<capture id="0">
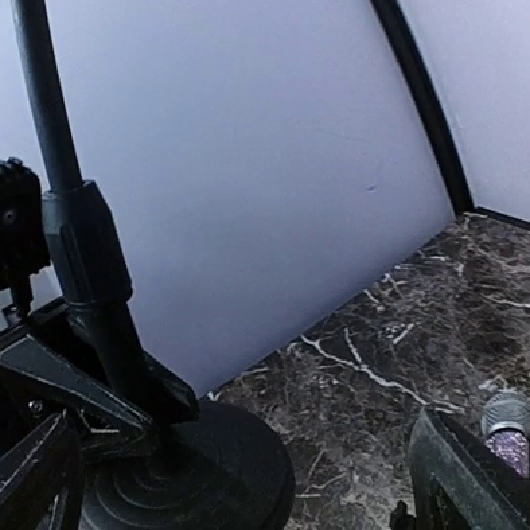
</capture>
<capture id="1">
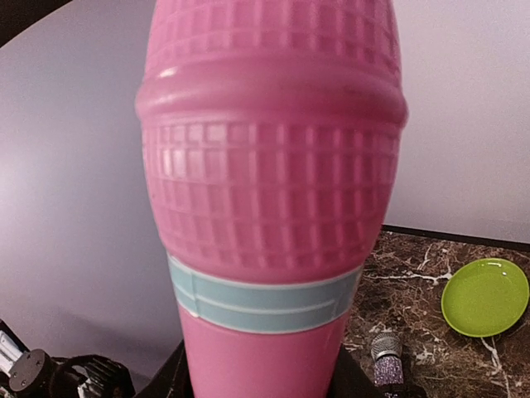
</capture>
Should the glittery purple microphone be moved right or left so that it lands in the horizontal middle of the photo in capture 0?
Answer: Left.
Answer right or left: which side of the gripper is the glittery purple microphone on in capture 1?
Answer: Right.
